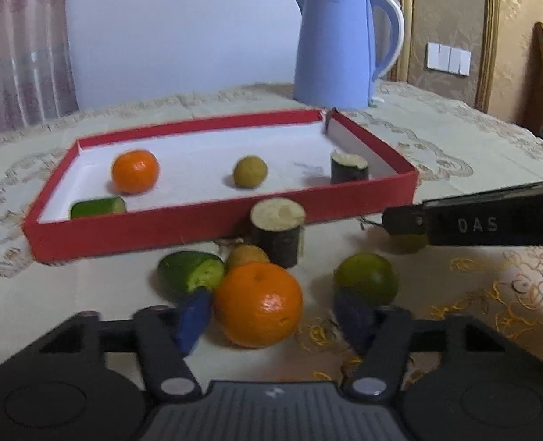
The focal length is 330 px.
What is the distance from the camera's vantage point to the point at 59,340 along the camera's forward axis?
0.07 meters

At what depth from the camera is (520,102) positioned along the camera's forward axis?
0.97m

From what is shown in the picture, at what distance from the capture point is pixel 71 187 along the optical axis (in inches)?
11.42

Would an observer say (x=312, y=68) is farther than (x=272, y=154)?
Yes

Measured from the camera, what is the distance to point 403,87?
81.5 centimetres

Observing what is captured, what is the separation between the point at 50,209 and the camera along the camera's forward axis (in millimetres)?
232

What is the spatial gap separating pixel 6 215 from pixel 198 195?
8.24 inches

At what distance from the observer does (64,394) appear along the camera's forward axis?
5.1cm

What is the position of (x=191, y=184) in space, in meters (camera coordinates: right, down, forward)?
(-0.074, -0.033, 0.297)

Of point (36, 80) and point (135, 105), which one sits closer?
point (135, 105)

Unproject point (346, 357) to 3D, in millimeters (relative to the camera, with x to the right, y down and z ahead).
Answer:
(37, 69, 150)

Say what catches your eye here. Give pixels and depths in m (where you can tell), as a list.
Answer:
- red tray (213, 221): 0.218 m
- dark-skinned cut stump (277, 231): 0.192 m
- small yellowish fruit (246, 254)

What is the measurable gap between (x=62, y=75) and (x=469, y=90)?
1582 mm

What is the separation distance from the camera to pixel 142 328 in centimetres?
8.5

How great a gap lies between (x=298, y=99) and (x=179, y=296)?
50.6 centimetres

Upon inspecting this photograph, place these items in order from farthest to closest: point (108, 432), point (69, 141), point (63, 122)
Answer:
point (63, 122), point (69, 141), point (108, 432)

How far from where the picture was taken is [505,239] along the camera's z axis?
0.343ft

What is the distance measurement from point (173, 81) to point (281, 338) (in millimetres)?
1198
